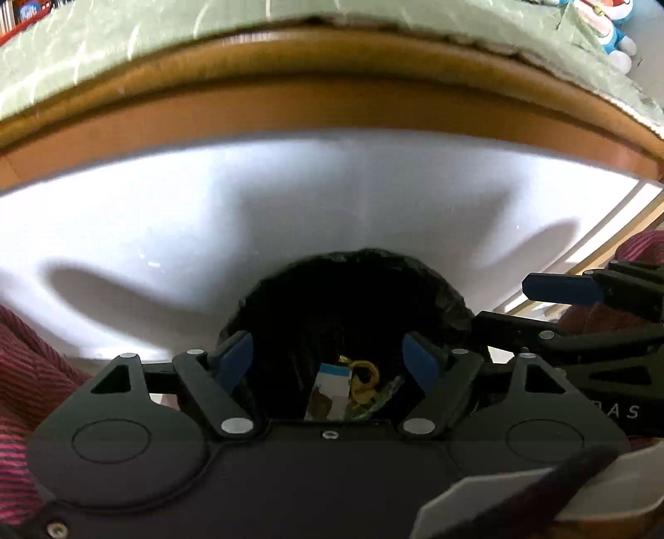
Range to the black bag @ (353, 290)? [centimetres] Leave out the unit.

36.4

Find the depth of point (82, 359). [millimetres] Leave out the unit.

543

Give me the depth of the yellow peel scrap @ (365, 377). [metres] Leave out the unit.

0.465

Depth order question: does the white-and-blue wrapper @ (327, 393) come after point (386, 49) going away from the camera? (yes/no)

yes

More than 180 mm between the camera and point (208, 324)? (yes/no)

yes

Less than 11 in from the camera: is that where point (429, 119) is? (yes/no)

yes

